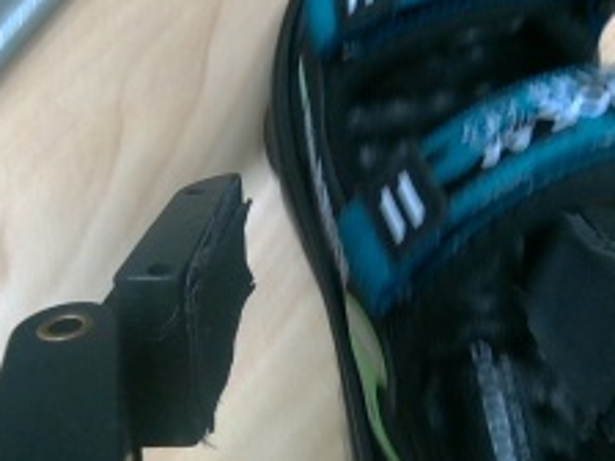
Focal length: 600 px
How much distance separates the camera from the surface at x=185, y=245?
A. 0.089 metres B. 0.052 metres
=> A. 0.089 metres
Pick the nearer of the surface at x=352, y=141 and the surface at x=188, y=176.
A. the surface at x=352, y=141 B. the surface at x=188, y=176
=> A. the surface at x=352, y=141
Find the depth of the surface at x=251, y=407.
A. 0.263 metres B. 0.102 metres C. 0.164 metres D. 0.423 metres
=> C. 0.164 metres
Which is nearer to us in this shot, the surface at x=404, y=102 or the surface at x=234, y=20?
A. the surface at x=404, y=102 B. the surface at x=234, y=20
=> A. the surface at x=404, y=102
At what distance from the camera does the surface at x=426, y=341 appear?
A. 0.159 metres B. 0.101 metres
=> B. 0.101 metres
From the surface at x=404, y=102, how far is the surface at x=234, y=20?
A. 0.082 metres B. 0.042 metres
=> A. 0.082 metres
